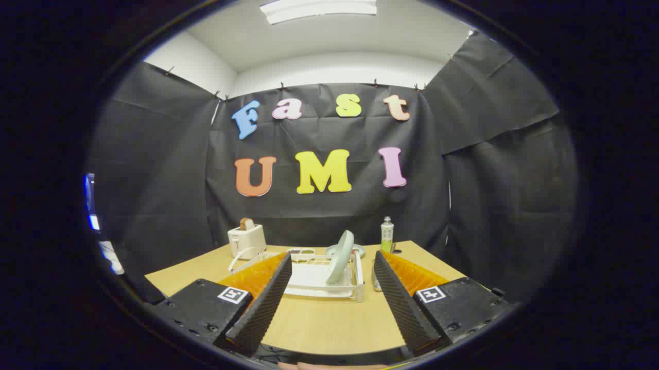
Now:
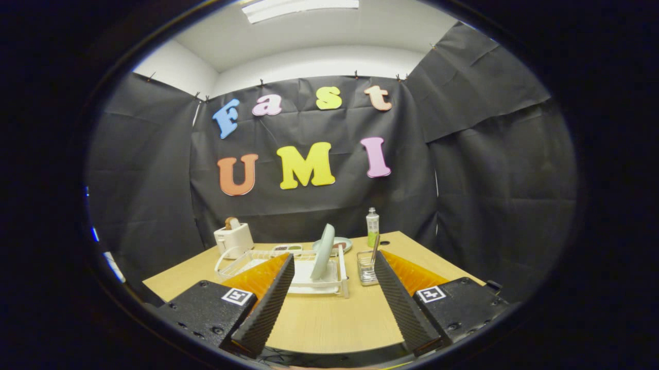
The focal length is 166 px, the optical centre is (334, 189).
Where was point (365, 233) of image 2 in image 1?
[379, 241]
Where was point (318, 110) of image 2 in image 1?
[338, 117]
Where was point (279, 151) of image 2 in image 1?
[297, 155]
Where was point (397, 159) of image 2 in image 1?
[413, 169]
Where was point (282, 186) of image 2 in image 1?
[298, 190]
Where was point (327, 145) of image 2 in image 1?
[346, 152]
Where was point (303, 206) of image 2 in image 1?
[319, 211]
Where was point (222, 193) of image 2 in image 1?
[238, 193]
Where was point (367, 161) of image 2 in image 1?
[384, 171]
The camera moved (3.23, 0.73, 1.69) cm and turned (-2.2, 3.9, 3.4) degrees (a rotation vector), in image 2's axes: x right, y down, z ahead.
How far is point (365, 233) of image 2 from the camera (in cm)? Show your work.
In image 1: (379, 241)
Lens distortion: too large to triangulate
Depth by eye ≈ 99.6 cm
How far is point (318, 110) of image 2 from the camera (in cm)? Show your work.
In image 1: (338, 117)
Lens distortion: too large to triangulate
Depth by eye ≈ 99.7 cm
